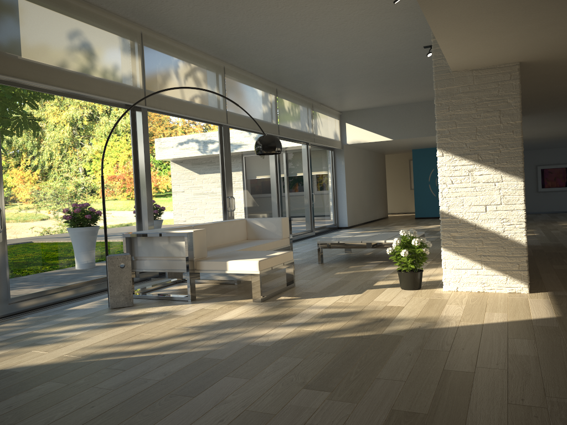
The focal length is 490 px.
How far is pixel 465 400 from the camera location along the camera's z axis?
2132mm

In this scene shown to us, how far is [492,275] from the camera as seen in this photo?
4270 millimetres

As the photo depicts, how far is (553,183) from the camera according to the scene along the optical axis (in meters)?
14.8

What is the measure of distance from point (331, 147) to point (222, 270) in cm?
797

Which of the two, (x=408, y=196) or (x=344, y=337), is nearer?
(x=344, y=337)

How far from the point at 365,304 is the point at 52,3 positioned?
405 cm

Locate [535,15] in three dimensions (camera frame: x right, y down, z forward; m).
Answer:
(1.54, -1.17, 3.00)

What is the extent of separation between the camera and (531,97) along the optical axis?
5.82 m

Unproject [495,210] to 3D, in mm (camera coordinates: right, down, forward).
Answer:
(1828, 33, 4227)

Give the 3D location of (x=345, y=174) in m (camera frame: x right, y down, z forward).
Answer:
(1.63, -0.83, 12.82)

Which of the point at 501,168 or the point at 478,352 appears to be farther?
the point at 501,168

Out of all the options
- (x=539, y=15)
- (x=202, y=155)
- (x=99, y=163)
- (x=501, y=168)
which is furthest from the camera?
(x=202, y=155)

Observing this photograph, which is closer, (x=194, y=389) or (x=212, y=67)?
(x=194, y=389)

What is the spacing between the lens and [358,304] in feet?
13.4

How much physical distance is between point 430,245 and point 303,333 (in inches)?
74.0

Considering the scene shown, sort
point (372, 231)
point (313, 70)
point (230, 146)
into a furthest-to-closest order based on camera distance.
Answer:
point (372, 231)
point (313, 70)
point (230, 146)

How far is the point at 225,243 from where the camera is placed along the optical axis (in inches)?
242

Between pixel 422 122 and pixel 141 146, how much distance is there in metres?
8.01

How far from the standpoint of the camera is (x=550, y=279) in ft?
15.4

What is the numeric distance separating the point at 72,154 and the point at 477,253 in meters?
4.05

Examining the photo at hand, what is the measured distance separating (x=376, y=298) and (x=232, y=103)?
14.8ft

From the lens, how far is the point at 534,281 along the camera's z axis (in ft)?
15.3

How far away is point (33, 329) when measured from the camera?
3808mm
